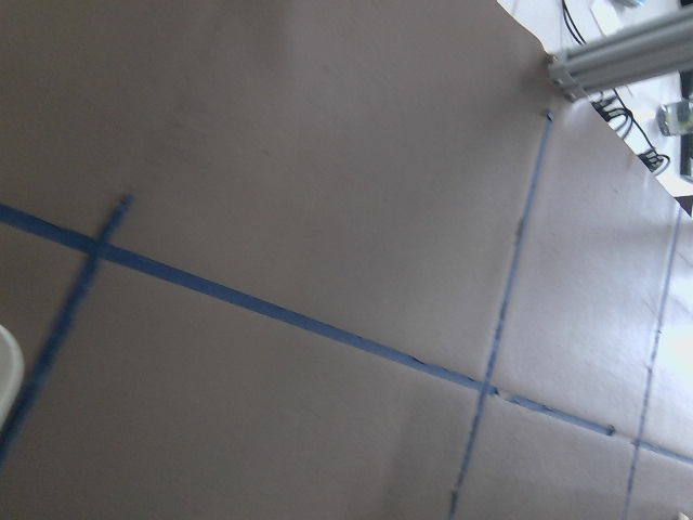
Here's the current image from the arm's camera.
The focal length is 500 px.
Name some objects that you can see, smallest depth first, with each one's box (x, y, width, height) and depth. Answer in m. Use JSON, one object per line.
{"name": "white round object", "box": [0, 326, 24, 100], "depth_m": 0.270}
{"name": "blue tape", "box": [0, 196, 132, 271], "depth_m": 0.285}
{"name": "blue tape", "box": [104, 246, 377, 144], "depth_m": 0.330}
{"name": "metal profile beam", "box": [549, 8, 144, 93], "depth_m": 0.538}
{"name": "blue tape", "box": [500, 395, 116, 42], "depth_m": 0.575}
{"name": "blue tape", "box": [623, 208, 58, 312], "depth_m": 0.751}
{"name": "clear plastic container", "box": [656, 100, 37, 35], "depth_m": 1.033}

